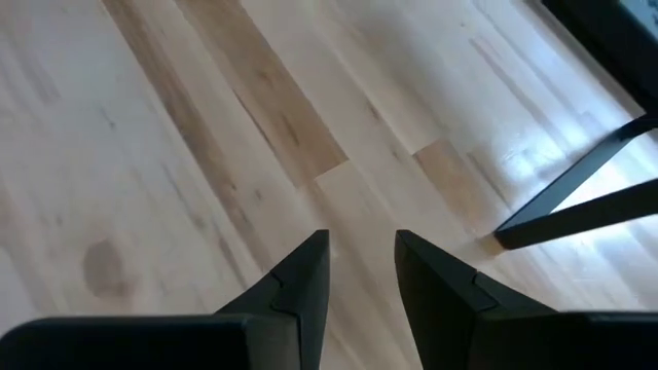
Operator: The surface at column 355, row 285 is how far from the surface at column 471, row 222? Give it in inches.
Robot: 4
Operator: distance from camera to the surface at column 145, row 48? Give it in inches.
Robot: 9
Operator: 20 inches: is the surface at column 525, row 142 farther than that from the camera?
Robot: no
